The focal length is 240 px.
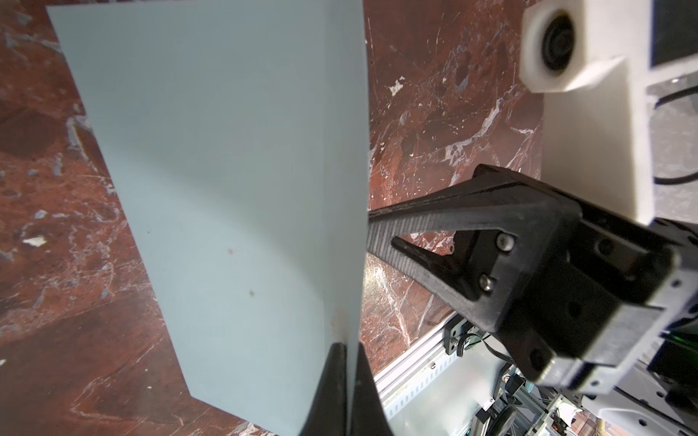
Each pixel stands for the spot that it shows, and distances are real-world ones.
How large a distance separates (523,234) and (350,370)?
0.087 metres

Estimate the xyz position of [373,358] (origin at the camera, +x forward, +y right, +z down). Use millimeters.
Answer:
(303, 32, 164)

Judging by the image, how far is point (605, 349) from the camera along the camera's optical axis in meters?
0.089

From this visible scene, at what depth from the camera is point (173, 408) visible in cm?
18.1

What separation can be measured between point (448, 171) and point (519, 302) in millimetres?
161

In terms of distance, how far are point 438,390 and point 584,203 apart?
47.1 centimetres

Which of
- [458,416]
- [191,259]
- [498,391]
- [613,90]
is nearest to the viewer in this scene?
[613,90]

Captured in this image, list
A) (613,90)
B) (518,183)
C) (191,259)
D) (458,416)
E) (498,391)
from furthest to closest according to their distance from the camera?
(498,391), (458,416), (191,259), (518,183), (613,90)

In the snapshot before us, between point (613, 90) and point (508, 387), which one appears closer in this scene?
point (613, 90)

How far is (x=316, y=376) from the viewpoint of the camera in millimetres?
192

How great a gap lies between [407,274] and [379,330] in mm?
192

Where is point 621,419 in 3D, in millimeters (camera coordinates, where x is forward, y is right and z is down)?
(260, 293, 202)

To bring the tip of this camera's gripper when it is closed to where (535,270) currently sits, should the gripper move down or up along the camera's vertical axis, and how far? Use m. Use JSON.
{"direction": "up", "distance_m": 0.028}

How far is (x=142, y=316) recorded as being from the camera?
0.485ft

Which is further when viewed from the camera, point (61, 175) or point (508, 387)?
point (508, 387)

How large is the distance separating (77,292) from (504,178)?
22.8 cm

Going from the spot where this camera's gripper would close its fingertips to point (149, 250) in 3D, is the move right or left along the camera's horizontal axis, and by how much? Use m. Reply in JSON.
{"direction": "left", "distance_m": 0.112}

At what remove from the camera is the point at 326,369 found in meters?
0.080

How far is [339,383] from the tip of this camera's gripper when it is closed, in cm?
2.3

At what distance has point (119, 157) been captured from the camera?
4.62 inches

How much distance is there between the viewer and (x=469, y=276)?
127mm

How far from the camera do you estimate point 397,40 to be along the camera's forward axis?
0.171 metres

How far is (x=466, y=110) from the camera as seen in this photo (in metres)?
0.234

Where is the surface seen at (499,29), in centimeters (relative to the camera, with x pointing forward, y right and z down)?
(21.8, 13.6, -15.7)

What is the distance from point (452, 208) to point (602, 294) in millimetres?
58

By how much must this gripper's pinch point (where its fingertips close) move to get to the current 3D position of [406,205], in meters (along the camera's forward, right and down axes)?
(0.026, 0.029, -0.056)
